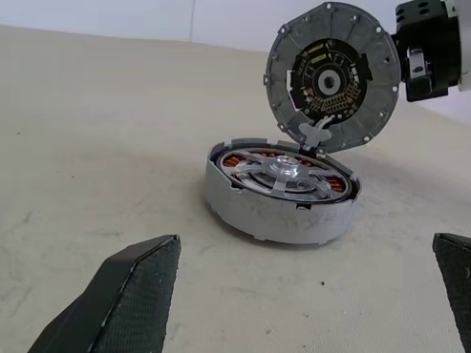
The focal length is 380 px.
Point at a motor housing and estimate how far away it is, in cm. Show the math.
Pixel: (279, 202)
Edges: (205, 180), (353, 203)
Size in pixels = sqrt((353 - 205)^2 + (203 - 180)^2) = 150 px
Physical size ≈ 8.5 cm
Distance from the camera = focal length * physical size / size in pixels = 380 * 8.5 / 150 = 21.5 cm
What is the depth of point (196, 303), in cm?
16.1
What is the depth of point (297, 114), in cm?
24.9
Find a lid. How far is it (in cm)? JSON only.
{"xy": [333, 76], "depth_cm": 23.2}
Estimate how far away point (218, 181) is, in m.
0.212
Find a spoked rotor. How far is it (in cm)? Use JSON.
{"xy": [289, 173], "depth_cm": 22.6}
